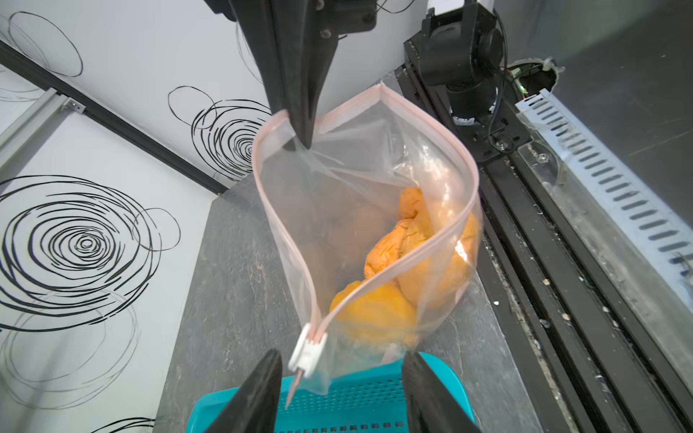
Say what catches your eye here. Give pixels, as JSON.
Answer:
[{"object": "zipper bag", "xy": [360, 179]}]

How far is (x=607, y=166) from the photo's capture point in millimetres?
264

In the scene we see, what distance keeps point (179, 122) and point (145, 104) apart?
82mm

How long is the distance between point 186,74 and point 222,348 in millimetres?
614

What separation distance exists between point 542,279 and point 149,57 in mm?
853

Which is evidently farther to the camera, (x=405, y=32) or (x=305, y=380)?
(x=405, y=32)

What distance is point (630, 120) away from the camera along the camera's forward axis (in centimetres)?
27.0

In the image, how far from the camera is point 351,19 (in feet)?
0.478

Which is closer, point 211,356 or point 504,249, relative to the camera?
point 504,249

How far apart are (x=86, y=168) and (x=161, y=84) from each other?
26.8 cm

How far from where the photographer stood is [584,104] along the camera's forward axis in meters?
0.303

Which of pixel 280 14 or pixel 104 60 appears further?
pixel 104 60

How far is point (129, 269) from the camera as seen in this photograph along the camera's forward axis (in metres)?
0.595

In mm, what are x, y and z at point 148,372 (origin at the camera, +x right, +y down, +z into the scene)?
(-446, 329, 551)

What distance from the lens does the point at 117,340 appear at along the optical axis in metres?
0.531

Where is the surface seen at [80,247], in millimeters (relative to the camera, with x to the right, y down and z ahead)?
(-588, 61, 540)

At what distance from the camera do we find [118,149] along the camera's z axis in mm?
672

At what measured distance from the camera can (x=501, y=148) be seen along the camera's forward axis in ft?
1.080
